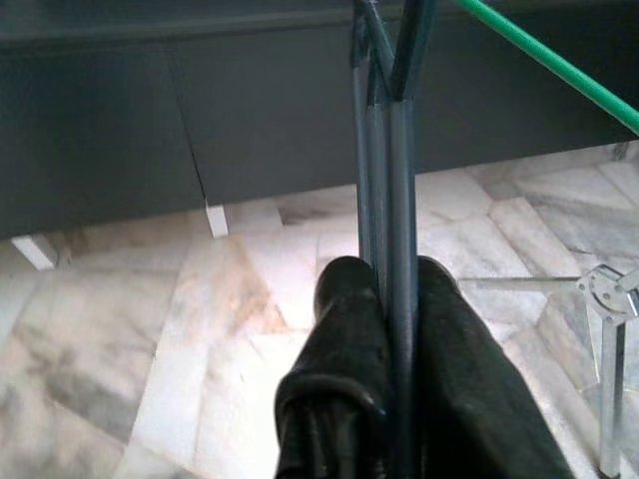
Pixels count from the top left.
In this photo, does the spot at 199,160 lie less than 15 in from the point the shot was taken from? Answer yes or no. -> No.
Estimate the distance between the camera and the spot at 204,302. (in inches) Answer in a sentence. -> The camera's distance to the spot at 204,302 comes out to 35 in.
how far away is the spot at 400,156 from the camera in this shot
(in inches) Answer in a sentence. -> From the viewpoint of this photo, the spot at 400,156 is 3 in away.
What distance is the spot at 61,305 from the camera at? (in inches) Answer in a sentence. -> The camera's distance to the spot at 61,305 comes out to 34 in.
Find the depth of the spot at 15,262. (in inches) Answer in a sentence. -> From the lens, the spot at 15,262 is about 37 in away.
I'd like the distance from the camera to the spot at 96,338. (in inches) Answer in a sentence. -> Seen from the camera, the spot at 96,338 lies at a depth of 33 in.
